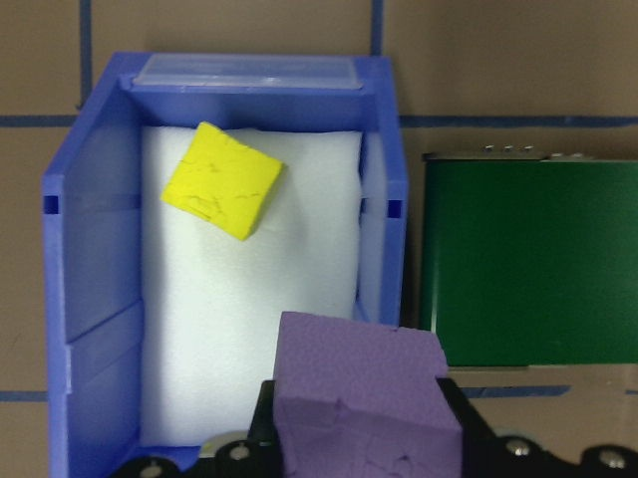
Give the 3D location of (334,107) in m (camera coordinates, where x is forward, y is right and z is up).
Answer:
(0.323, 0.008, 0.093)

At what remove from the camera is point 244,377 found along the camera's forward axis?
0.354 meters

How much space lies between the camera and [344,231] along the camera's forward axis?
1.137ft

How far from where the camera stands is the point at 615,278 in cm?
35.0

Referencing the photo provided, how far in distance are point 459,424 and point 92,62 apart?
37.7cm

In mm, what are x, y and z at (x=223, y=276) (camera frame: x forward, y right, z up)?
(345, -74, -28)

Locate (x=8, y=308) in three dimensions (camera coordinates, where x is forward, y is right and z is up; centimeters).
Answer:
(37.4, -25.6, -5.6)

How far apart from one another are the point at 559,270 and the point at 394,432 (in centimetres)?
27.3

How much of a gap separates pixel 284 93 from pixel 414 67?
13.0 centimetres

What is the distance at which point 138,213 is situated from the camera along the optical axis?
13.43 inches

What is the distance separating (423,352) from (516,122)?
0.291 m

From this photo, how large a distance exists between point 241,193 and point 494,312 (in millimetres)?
208

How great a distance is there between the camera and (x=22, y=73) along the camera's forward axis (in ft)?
1.193

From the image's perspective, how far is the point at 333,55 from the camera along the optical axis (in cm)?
37.3

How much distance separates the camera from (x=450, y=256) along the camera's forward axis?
0.347 metres

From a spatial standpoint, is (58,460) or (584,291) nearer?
(58,460)

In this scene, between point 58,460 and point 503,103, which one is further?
point 503,103

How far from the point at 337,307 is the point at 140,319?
5.81 inches

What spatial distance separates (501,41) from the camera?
0.378 m

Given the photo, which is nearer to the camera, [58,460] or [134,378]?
[58,460]

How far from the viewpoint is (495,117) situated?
382 mm
